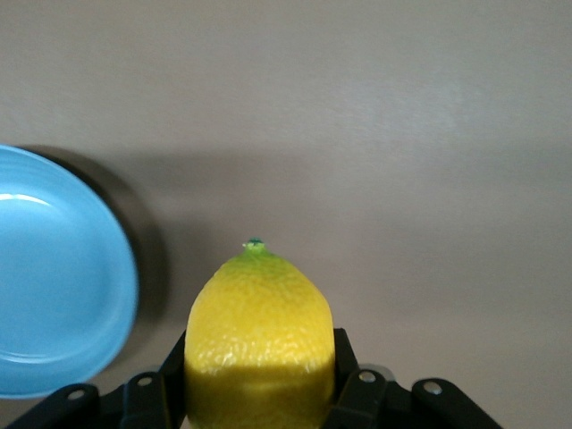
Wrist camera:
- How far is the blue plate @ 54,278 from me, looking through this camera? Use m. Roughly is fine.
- 0.26 meters.
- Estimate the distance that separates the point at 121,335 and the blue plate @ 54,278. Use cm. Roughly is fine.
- 7 centimeters.
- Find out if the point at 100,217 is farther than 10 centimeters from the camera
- Yes.
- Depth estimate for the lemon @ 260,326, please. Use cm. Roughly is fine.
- 11 centimeters.
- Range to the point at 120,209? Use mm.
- 264 millimeters.
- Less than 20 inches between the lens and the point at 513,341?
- Yes.
